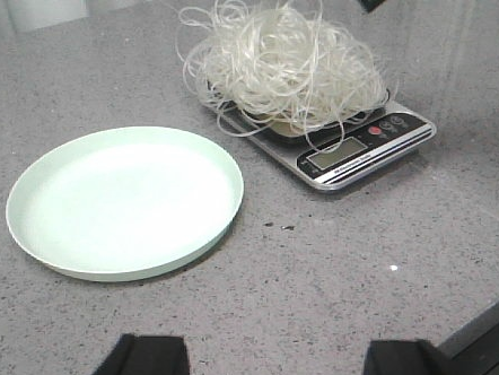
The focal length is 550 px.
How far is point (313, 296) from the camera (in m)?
0.390
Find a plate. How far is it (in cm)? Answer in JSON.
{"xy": [124, 201], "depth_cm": 45.8}
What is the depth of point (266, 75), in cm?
45.5
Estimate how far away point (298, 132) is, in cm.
47.3
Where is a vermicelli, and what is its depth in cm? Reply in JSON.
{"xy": [285, 59], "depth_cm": 45.7}
